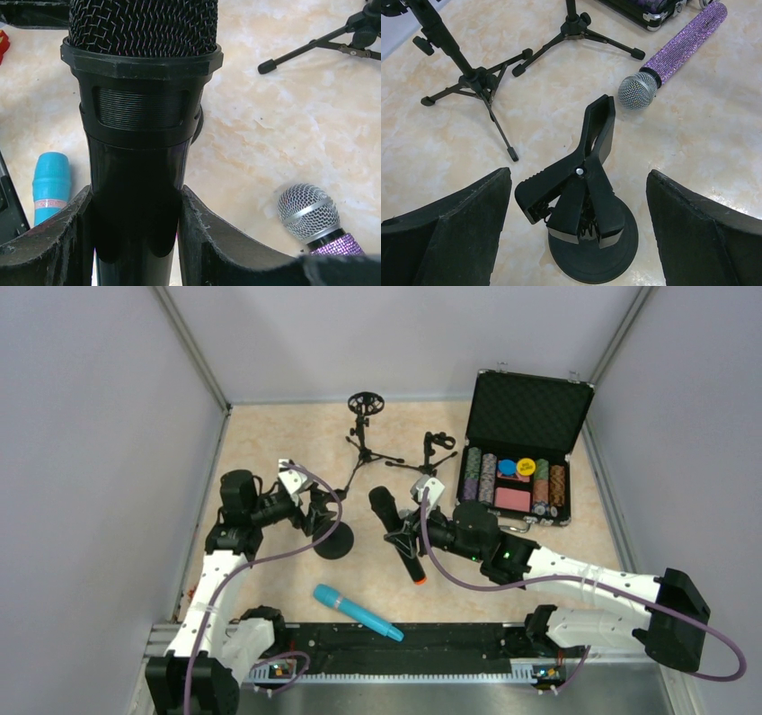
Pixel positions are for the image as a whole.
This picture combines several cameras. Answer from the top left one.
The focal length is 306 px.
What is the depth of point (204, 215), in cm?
10.3
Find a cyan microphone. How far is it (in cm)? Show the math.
Location: (51, 187)
Endpoints: (32, 188), (70, 188)
Apparent size = 70 - 32 = 38 px
Actual size ≈ 4.3 cm
Depth = focal length × actual size / apparent size = 306 × 4.3 / 38 = 34.6 cm
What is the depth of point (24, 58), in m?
0.52
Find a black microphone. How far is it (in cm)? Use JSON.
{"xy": [140, 120], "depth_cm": 9.1}
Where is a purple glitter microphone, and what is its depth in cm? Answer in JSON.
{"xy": [313, 218], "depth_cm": 26.9}
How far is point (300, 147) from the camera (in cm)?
34.8
